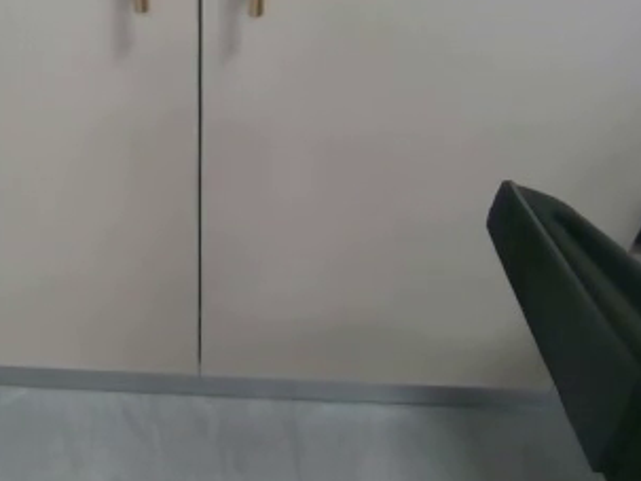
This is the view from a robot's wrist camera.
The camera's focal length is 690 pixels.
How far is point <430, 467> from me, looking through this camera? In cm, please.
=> Point <430, 467> sits about 84.8 cm away.
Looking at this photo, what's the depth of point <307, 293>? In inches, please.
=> About 27.2 in.
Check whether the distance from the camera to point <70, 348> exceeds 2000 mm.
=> Nope
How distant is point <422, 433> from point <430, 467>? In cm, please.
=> They're about 4.5 cm apart.
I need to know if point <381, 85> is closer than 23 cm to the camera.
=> Nope
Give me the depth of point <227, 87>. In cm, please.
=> It's about 52.5 cm away.
